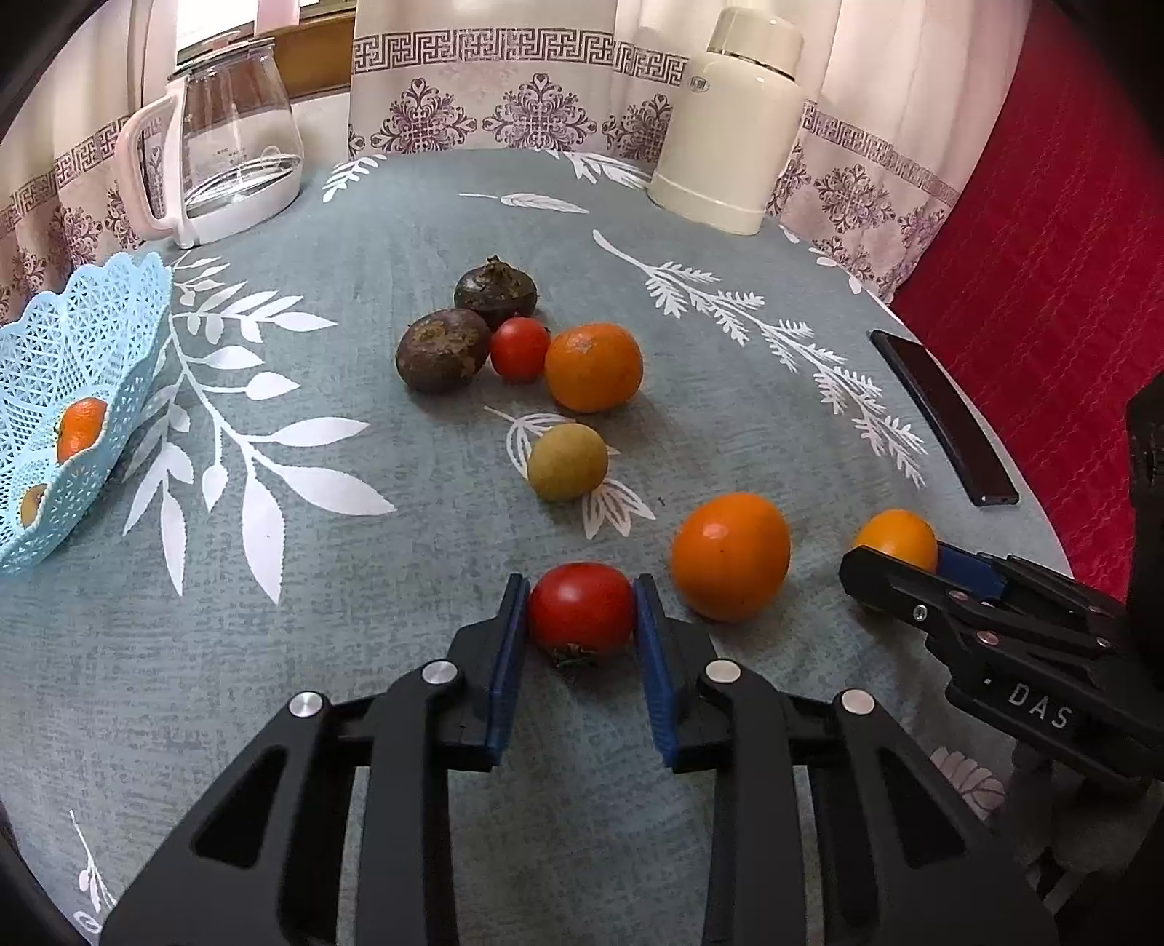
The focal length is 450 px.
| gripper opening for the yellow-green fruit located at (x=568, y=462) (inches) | 1.1 |
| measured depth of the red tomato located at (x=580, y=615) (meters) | 0.108 |
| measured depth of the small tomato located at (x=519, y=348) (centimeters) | 17.8 |
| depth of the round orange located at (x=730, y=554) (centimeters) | 12.0 |
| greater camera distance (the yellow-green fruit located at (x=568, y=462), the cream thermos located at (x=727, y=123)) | cream thermos |
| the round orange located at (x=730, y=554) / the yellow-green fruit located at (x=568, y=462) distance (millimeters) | 58 |
